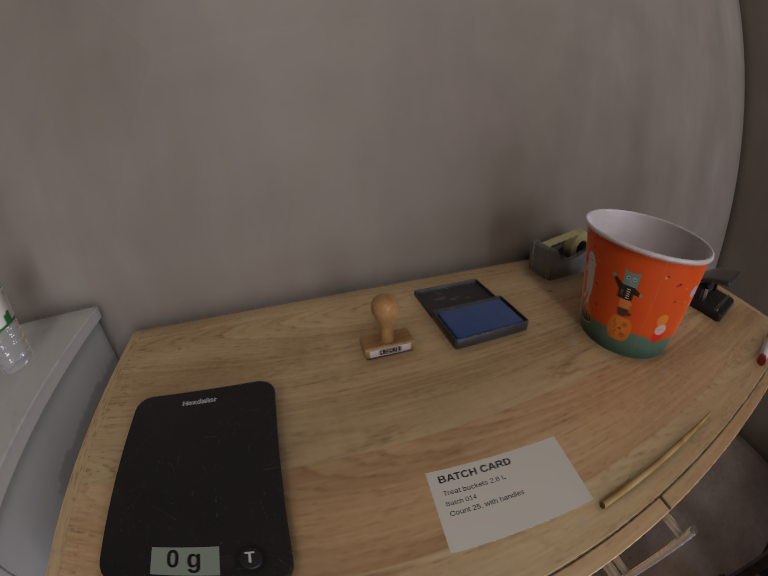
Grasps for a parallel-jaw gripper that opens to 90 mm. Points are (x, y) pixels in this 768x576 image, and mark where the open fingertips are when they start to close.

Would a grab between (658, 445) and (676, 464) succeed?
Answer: Yes

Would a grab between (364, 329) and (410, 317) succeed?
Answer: Yes

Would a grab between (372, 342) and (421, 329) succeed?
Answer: No

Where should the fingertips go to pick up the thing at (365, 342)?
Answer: [[360, 324], [406, 311]]

